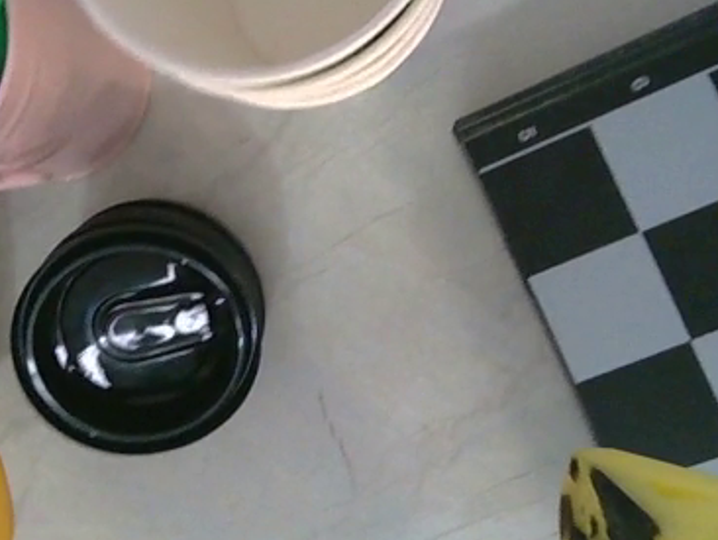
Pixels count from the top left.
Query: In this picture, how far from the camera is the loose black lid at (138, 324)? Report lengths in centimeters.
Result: 29.3 centimeters
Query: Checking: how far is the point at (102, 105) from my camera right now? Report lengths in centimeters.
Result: 27.9 centimeters
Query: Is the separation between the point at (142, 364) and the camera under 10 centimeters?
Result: No
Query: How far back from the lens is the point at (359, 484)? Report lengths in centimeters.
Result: 33.5 centimeters
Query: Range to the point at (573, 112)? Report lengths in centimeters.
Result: 26.7 centimeters
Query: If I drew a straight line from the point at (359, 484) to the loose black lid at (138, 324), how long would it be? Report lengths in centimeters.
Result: 11.6 centimeters
